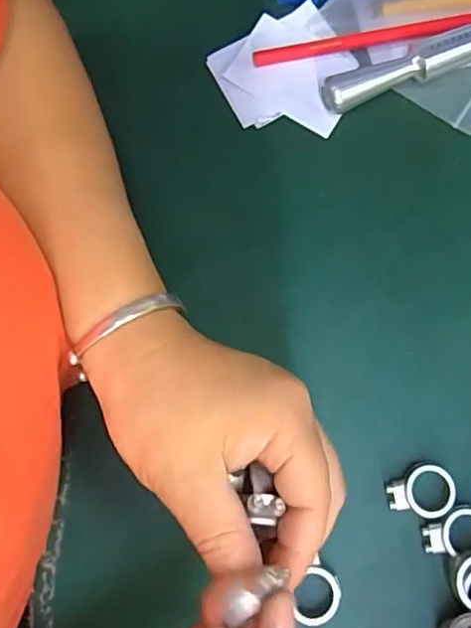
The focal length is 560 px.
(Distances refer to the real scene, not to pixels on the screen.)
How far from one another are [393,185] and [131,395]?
0.200 metres

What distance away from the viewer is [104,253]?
22.8cm

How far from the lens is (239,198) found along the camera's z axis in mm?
334

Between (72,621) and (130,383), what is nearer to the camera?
(130,383)

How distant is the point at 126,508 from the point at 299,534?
5.02 inches

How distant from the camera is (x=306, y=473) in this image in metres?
0.208

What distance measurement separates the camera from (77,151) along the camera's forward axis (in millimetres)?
243

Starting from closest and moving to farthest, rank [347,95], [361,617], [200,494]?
[200,494]
[361,617]
[347,95]

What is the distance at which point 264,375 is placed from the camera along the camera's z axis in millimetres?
213

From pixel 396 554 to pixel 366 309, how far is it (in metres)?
0.127

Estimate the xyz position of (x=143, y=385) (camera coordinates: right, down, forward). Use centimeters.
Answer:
(-3.2, 2.5, 20.9)

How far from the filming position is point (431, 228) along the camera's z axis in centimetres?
31.3

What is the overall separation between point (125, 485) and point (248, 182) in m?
0.182

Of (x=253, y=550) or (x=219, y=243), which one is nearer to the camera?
(x=253, y=550)

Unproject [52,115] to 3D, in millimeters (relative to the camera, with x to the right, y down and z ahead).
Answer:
(-78, -85, 244)

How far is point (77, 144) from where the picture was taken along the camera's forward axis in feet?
0.805

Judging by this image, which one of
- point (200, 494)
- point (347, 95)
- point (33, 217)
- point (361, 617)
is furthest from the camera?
point (347, 95)

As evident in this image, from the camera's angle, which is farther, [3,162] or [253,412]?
[3,162]

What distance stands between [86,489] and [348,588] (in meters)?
0.142

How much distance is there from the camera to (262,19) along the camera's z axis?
33.8 centimetres

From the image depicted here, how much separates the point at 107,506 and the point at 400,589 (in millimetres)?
155

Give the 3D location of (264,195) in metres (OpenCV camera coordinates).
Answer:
(0.018, -0.071, 0.332)

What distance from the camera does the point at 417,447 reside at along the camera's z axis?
29.7cm
